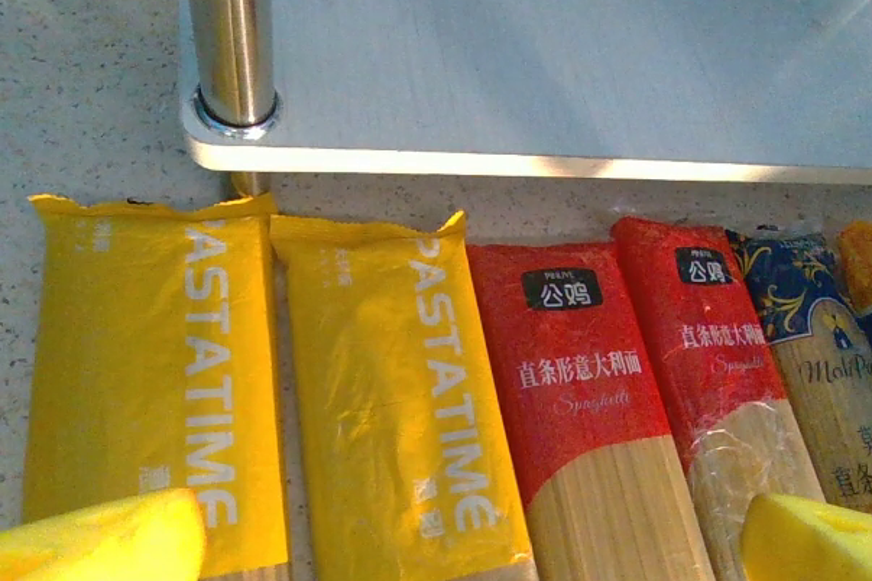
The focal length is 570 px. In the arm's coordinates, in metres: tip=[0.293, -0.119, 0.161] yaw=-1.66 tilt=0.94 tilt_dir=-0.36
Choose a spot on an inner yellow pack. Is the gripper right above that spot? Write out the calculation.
Inner yellow pack: pixel (392, 419)
Spot straight below the gripper: (352, 544)
Error right in the image ≈ 0.011 m
Error up in the image ≈ 0.046 m
Image right, in the arm's axes = (cos(yaw), sin(yaw)) = (cos(-1.66), sin(-1.66)) = (-0.089, -0.996)
Image up, in the arm's axes = (-sin(yaw), cos(yaw)) = (0.996, -0.089)
Move = error right * image right + error up * image up = 0.011 * (-0.089, -0.996) + 0.046 * (0.996, -0.089) = (0.045, -0.015) m
Target = tip + move = (0.293, -0.119) + (0.045, -0.015) = (0.338, -0.134) m
Distance to move = sqrt(0.045^2 + (-0.015)^2) = 0.047 m
Lined up (within 0.02 m)? 0.047 >= 0.02, so no
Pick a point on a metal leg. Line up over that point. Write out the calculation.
Metal leg: pixel (233, 44)
Spot straight below the gripper: (352, 544)
Error right in the image ≈ -0.062 m
Error up in the image ≈ 0.140 m
Image right, in the arm's axes = (cos(yaw), sin(yaw)) = (cos(-1.66), sin(-1.66)) = (-0.089, -0.996)
Image up, in the arm's axes = (-sin(yaw), cos(yaw)) = (0.996, -0.089)
Move = error right * image right + error up * image up = -0.062 * (-0.089, -0.996) + 0.140 * (0.996, -0.089) = (0.145, 0.049) m
Target = tip + move = (0.293, -0.119) + (0.145, 0.049) = (0.438, -0.070) m
Distance to move = sqrt(0.145^2 + 0.049^2) = 0.153 m
Lined up before the move (within 0.02 m)? 0.153 >= 0.02, so no
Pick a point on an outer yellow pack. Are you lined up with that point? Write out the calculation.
Outer yellow pack: pixel (152, 362)
Spot straight below the gripper: (352, 544)
Error right in the image ≈ -0.078 m
Error up in the image ≈ 0.059 m
Image right, in the arm's axes = (cos(yaw), sin(yaw)) = (cos(-1.66), sin(-1.66)) = (-0.089, -0.996)
Image up, in the arm's axes = (-sin(yaw), cos(yaw)) = (0.996, -0.089)
Move = error right * image right + error up * image up = -0.078 * (-0.089, -0.996) + 0.059 * (0.996, -0.089) = (0.066, 0.072) m
Target = tip + move = (0.293, -0.119) + (0.066, 0.072) = (0.359, -0.047) m
Distance to move = sqrt(0.066^2 + 0.072^2) = 0.098 m
Lined up (within 0.02 m)? 0.098 >= 0.02, so no
